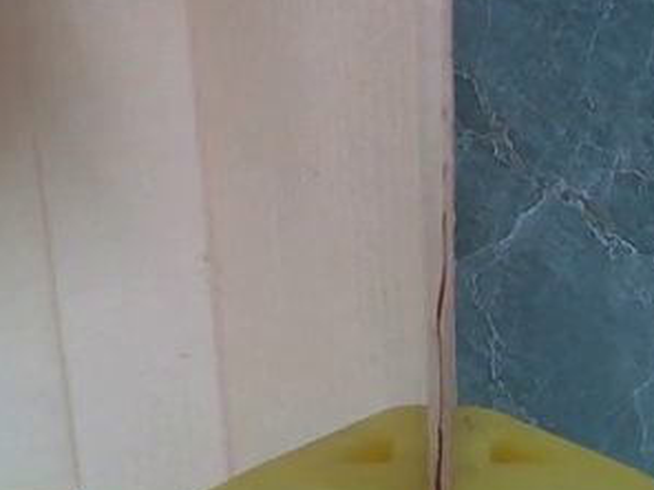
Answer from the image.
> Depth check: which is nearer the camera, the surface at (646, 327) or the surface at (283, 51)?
The surface at (283, 51).
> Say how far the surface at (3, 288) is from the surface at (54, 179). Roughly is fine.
0.03 m.
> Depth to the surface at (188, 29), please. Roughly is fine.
0.19 m.
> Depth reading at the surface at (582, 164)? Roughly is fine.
0.20 m.
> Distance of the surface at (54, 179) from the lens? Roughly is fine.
0.20 m.
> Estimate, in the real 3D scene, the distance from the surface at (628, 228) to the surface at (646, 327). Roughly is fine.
0.03 m.
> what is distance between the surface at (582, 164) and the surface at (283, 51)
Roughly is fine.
0.08 m.
